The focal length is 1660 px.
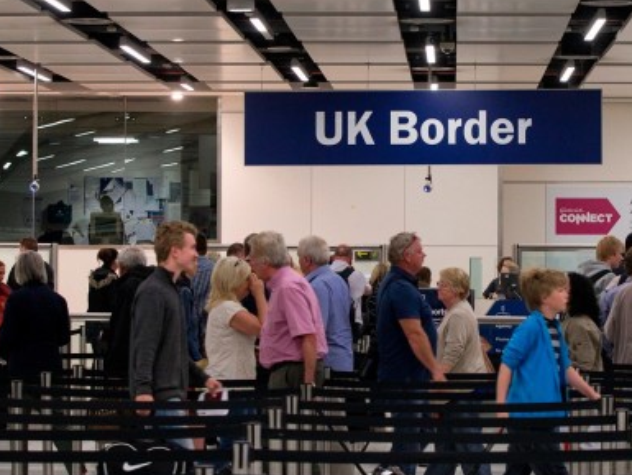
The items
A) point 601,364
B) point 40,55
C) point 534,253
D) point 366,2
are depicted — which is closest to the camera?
point 601,364

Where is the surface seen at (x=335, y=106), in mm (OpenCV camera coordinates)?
(186, -1245, 15711)

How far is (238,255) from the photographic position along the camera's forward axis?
45.9 ft

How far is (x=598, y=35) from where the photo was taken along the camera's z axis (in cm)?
1797

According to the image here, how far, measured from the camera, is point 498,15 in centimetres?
1569

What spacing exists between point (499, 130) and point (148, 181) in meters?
10.1

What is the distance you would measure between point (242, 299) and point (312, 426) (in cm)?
285

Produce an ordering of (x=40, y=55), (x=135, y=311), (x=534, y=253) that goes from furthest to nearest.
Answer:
(x=534, y=253), (x=40, y=55), (x=135, y=311)

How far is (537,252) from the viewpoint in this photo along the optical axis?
23.8 m

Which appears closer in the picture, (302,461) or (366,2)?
(302,461)

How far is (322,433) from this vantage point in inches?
247

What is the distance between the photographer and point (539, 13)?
15583 mm

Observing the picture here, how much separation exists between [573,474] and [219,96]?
1662 centimetres

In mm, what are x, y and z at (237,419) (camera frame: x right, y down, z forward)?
(-323, 750, 6863)

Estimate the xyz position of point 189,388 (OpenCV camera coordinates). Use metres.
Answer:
(-0.67, 0.80, 8.87)

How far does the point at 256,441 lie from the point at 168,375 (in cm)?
168

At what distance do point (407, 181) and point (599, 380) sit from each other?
15.1 m

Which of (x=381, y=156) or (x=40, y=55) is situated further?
(x=40, y=55)

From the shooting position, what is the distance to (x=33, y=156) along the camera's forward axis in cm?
2258

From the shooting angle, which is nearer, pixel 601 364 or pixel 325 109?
pixel 601 364

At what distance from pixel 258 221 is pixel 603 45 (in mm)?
7460

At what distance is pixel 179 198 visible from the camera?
2472cm

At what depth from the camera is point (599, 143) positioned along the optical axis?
15466 mm
